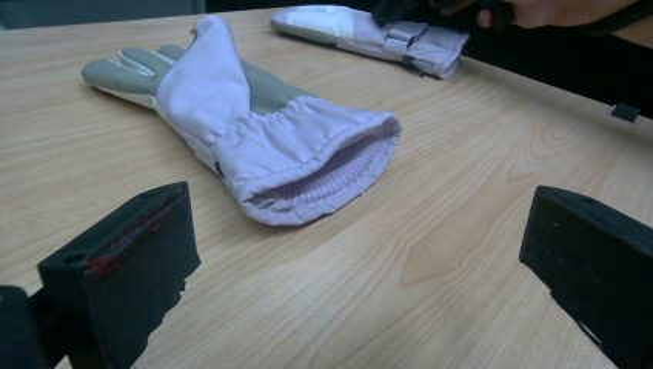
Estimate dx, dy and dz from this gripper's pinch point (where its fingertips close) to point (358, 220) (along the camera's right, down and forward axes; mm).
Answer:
(8, 12, 70)

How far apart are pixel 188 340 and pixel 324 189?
0.321 ft

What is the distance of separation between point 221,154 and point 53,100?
177 mm

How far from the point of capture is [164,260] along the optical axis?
73 mm

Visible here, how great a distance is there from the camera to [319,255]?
0.529 feet

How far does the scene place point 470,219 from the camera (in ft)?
0.63

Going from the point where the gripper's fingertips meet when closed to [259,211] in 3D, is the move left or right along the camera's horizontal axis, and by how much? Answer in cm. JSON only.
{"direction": "left", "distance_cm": 4.2}

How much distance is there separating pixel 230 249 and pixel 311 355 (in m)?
0.06

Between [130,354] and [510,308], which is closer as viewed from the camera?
[130,354]

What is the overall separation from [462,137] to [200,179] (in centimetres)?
20.2

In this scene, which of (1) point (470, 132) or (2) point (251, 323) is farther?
(1) point (470, 132)

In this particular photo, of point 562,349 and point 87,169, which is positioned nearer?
point 562,349

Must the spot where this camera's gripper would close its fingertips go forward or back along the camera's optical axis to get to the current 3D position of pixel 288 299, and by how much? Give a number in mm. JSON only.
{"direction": "forward", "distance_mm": 28}

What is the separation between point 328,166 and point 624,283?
145mm

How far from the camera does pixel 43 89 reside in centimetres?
26.0

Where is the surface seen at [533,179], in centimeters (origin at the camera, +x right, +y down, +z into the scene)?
(14.5, -0.4, 23.2)

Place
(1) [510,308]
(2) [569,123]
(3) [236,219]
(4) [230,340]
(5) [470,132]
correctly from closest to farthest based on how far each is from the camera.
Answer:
1. (4) [230,340]
2. (1) [510,308]
3. (3) [236,219]
4. (5) [470,132]
5. (2) [569,123]

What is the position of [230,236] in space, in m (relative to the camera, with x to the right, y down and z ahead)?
(-0.048, 0.025, 0.165)

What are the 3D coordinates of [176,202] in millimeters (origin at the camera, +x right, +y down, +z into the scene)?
(-35, 4, 78)

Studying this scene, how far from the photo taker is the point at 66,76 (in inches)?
11.17

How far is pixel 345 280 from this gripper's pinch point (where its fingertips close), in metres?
0.05

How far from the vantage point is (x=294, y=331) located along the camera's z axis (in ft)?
0.43

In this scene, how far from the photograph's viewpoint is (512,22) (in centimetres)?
35.0

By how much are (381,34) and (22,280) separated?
14.82 inches

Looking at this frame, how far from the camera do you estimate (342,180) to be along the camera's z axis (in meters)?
0.20

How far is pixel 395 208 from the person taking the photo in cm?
19.4

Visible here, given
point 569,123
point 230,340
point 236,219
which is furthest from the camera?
point 569,123
